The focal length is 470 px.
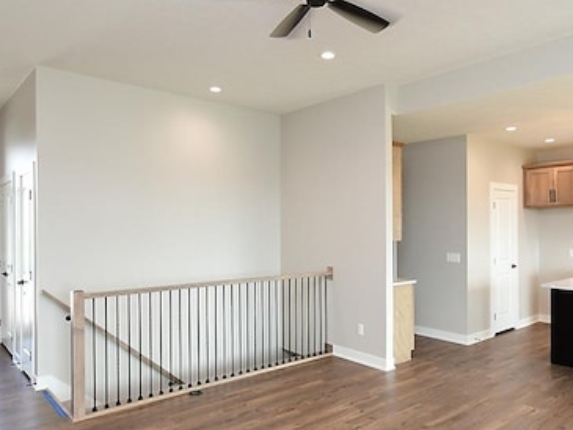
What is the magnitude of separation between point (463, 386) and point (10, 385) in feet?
15.0

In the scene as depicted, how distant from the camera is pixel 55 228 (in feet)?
16.6

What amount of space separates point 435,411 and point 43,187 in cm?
433

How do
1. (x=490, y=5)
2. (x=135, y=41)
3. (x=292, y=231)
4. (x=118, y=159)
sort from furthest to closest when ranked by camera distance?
(x=292, y=231)
(x=118, y=159)
(x=135, y=41)
(x=490, y=5)

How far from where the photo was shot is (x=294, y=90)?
18.3 ft

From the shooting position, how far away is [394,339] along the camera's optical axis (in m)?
5.42

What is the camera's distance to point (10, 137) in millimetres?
6194

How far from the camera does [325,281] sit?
5.99 metres

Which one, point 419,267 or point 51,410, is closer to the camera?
point 51,410

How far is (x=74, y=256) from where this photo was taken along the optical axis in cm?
517

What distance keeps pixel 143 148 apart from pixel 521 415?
477 cm

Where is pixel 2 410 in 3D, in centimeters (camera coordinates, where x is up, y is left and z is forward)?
(-171, 245, 436)

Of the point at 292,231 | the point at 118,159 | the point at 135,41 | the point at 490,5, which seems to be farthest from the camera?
the point at 292,231

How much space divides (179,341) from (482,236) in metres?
4.39

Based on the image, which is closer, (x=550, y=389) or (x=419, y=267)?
(x=550, y=389)

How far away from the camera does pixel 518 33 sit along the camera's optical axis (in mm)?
3806

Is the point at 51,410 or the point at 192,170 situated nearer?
the point at 51,410

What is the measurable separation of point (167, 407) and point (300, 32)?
3.45 m

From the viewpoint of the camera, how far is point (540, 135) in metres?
6.44

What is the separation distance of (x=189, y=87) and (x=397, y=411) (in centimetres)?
411

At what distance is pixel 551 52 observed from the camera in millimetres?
3935

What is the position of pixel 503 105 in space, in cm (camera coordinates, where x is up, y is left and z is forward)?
(115, -230, 484)

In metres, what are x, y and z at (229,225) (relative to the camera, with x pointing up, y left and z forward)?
(-0.14, 0.72, 6.37)
